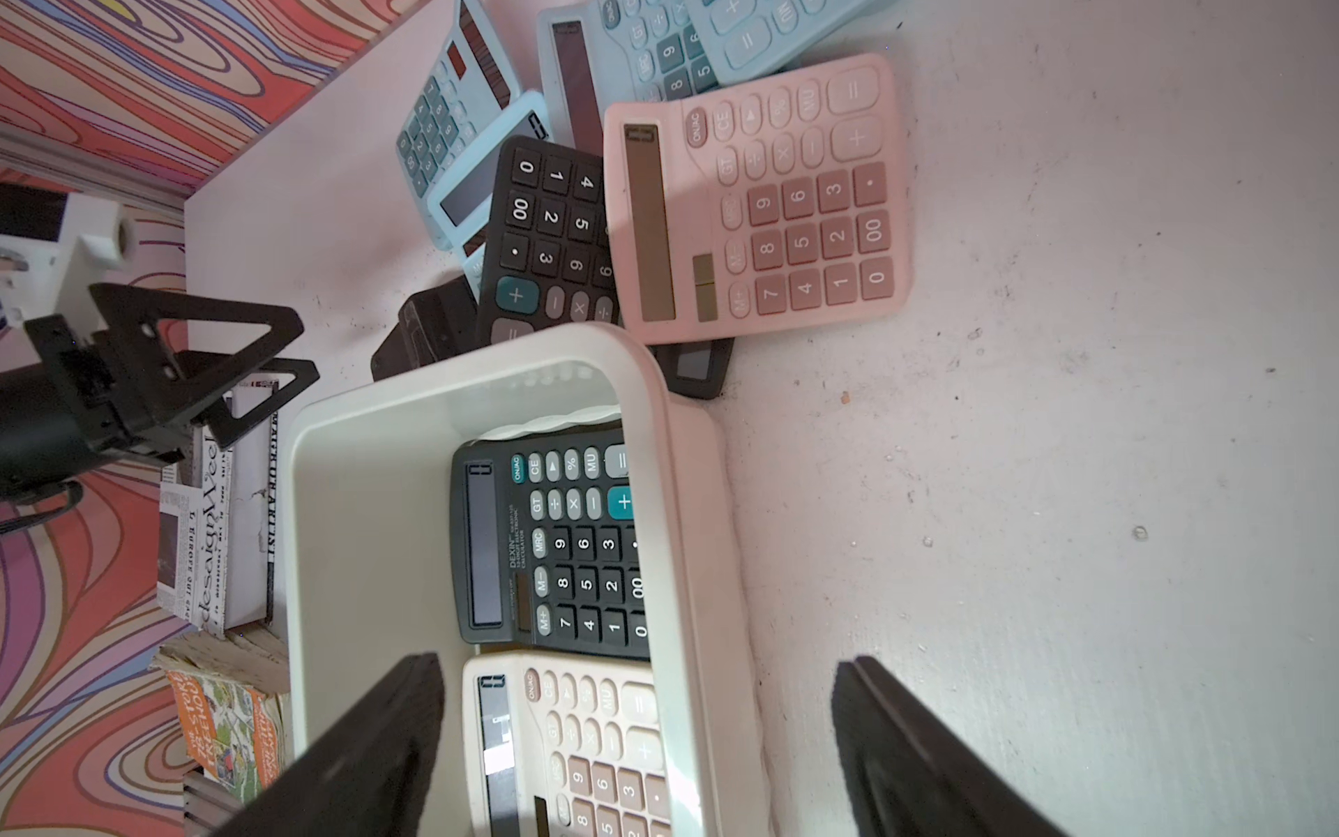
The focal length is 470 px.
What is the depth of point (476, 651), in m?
0.310
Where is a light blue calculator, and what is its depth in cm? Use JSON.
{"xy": [471, 106], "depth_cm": 35.3}
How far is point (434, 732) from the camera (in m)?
0.095
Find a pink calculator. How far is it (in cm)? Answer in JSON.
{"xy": [755, 178], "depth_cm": 24.2}
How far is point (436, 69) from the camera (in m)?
0.377
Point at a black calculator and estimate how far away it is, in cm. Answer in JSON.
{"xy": [546, 573], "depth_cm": 28.5}
